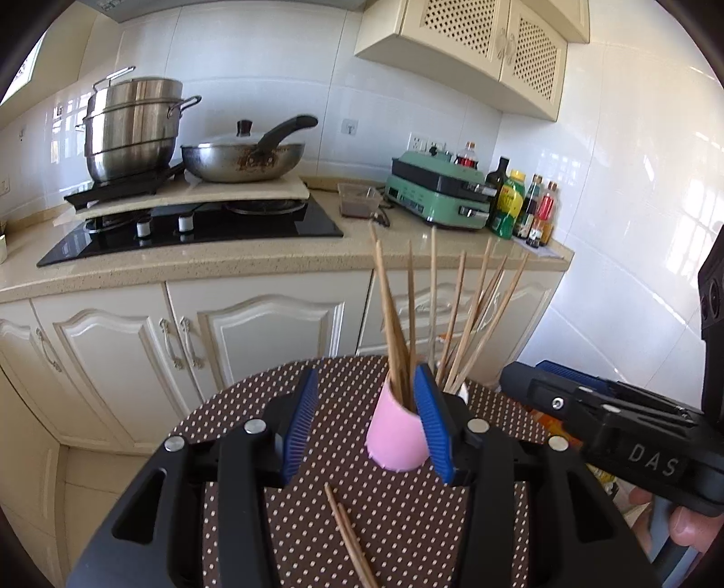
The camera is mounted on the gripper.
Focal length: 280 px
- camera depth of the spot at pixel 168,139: 46.7cm
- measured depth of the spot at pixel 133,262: 36.9cm
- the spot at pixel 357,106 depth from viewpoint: 82.4cm
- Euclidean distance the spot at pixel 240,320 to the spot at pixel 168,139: 49.6cm
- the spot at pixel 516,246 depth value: 80.9cm
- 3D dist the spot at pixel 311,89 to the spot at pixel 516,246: 87.7cm
